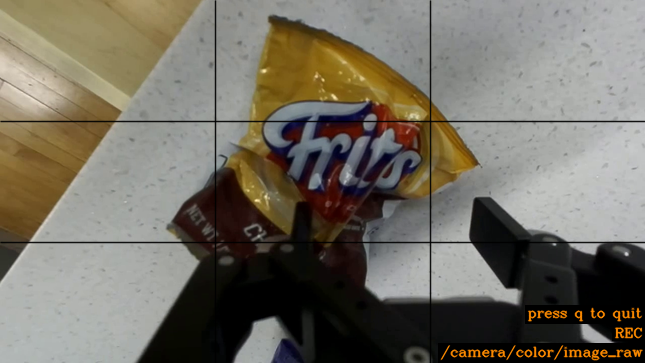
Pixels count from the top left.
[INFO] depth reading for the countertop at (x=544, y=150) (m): 0.196
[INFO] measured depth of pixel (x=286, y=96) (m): 0.139
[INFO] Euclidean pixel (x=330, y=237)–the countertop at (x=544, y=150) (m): 0.126
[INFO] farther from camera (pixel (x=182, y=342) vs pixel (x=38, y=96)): pixel (x=38, y=96)
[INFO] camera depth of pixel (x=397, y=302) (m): 0.101
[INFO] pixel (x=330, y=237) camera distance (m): 0.161
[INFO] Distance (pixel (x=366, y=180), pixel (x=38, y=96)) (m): 1.268
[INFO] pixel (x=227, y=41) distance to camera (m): 0.154
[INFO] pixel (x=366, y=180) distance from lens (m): 0.152
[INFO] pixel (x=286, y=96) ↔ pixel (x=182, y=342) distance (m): 0.090
